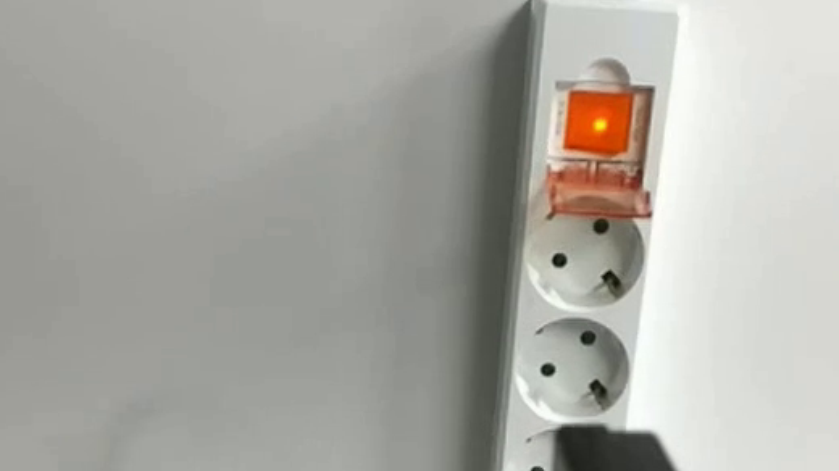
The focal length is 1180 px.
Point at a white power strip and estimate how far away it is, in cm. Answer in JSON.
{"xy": [605, 37], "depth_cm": 38.1}
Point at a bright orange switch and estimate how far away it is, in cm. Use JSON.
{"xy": [597, 110], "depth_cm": 39.4}
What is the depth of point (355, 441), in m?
0.476
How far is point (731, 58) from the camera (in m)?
0.419
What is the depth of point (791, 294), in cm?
44.9
